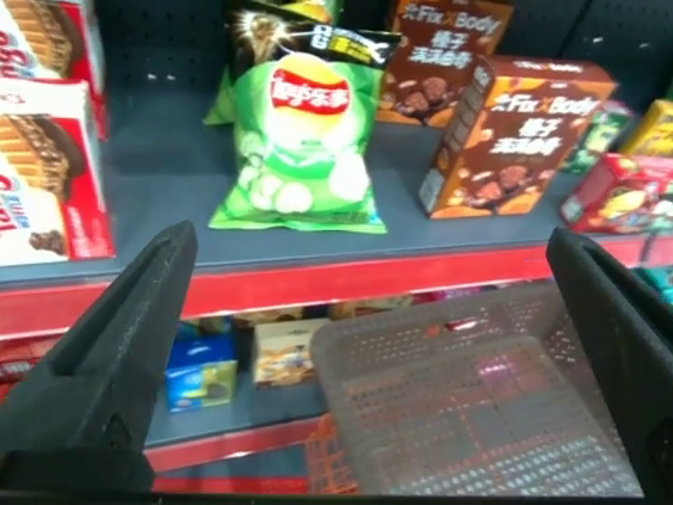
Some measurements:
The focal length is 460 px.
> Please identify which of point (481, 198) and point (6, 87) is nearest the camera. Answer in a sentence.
It's point (6, 87).
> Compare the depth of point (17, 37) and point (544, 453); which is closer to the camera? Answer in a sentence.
Pretty sure it's point (17, 37).
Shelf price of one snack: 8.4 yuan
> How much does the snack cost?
The snack costs 8.4 yuan.
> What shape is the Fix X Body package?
It is a rectangular box.
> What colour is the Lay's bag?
The Lay's bag is mostly green.
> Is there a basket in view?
Yes, there is.
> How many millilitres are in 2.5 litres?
There are 2500 millilitres in 2.5 litres.
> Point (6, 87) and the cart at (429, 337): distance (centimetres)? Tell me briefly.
Around 45.1 cm.
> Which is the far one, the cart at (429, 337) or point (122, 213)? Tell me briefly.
The cart at (429, 337), I'd say.
